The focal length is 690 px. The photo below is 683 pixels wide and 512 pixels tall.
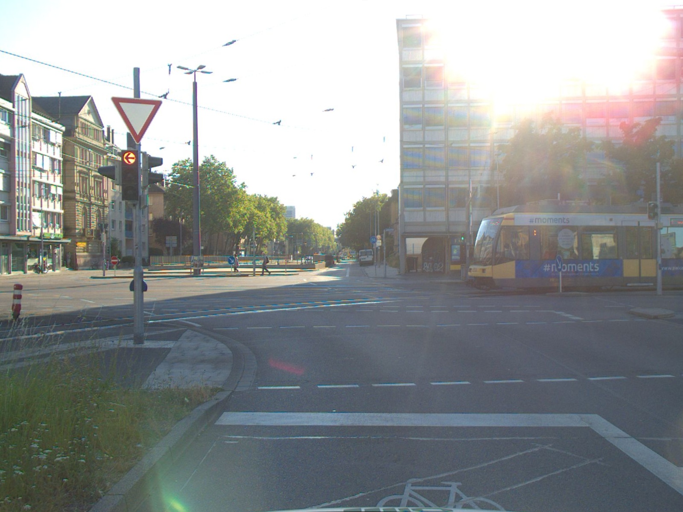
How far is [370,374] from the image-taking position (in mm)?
8906

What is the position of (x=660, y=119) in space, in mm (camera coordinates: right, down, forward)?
(22163, -9065, 47217)

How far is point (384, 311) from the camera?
18.6 metres

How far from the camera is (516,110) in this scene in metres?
54.3

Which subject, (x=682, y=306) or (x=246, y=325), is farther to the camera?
(x=682, y=306)

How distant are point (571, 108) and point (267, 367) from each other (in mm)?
49910

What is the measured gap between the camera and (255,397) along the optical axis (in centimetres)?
744

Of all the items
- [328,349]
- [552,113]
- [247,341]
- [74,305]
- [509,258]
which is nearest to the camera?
[328,349]

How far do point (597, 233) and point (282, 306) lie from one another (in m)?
13.4

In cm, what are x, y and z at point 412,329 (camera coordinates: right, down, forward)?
(147, 144, 1425)

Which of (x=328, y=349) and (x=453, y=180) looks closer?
(x=328, y=349)

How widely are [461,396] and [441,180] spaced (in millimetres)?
48500

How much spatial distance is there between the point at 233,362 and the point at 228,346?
170 centimetres

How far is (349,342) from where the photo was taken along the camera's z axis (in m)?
12.0

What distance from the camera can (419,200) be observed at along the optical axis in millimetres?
55072

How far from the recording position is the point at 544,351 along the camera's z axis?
11.0 meters

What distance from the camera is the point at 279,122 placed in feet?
66.8

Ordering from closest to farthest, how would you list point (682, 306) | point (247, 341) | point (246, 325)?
point (247, 341)
point (246, 325)
point (682, 306)

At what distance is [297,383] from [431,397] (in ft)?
5.61

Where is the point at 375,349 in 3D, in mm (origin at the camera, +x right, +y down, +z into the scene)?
(550, 1449, 11233)

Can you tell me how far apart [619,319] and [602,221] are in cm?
1182

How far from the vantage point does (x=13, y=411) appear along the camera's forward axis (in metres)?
5.22

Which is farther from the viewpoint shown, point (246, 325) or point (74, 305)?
point (74, 305)
